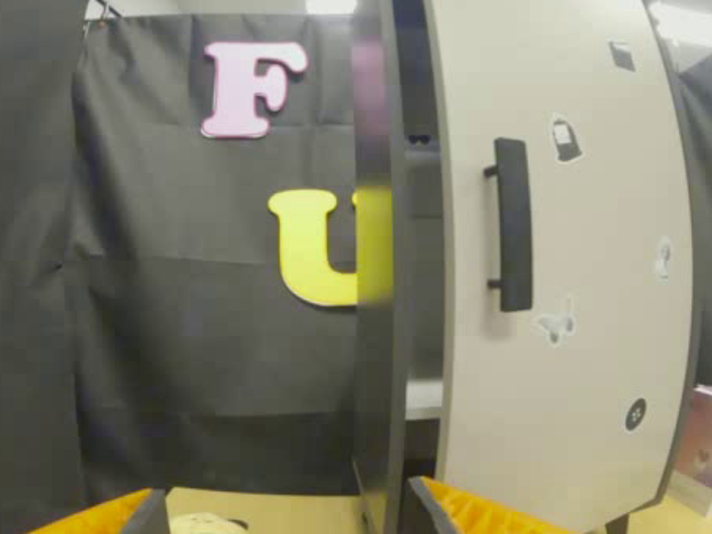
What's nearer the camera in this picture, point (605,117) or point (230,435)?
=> point (605,117)
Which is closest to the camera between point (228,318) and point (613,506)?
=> point (613,506)
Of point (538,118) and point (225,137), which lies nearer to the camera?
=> point (538,118)
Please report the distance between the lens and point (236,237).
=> about 99.9 cm
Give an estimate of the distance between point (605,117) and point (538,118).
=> about 9.4 cm
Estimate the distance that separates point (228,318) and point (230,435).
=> about 26.7 cm
